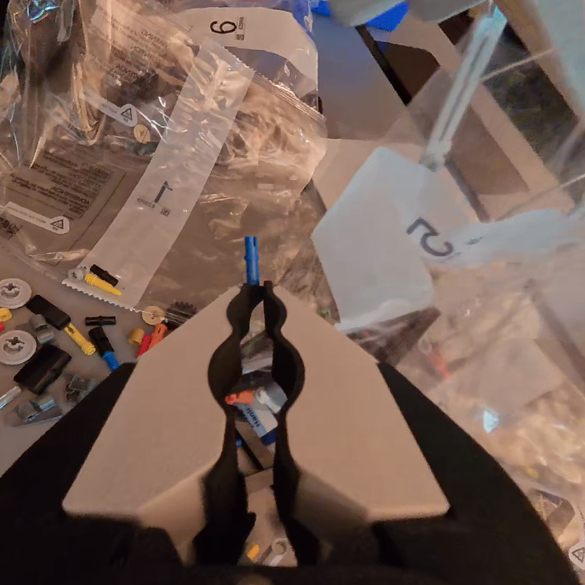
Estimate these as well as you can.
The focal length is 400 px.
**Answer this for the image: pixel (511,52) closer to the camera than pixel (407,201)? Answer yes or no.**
no

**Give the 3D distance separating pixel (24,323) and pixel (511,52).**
0.437 metres

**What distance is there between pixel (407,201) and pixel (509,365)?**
0.185 metres

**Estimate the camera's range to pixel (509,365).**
It's about 0.285 metres away.

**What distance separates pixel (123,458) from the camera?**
It's about 0.067 metres away.

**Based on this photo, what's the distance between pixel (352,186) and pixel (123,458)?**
The distance is about 0.138 metres.

